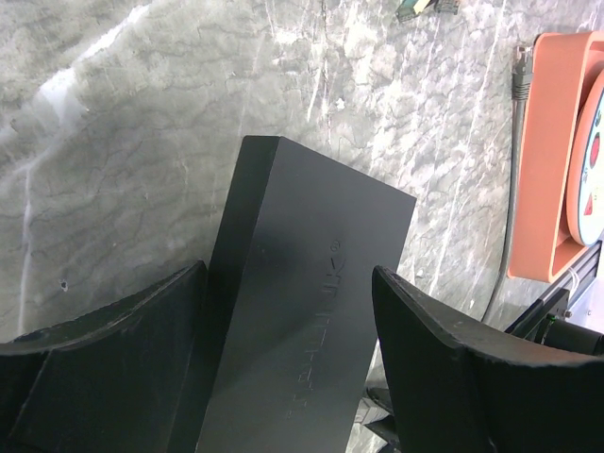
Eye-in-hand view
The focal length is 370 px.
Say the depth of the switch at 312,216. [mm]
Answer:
about 154 millimeters
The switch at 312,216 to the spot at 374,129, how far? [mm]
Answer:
about 81 millimeters
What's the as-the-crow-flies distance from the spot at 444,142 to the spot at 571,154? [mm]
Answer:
about 188 millimeters
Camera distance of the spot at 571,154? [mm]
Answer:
about 352 millimeters
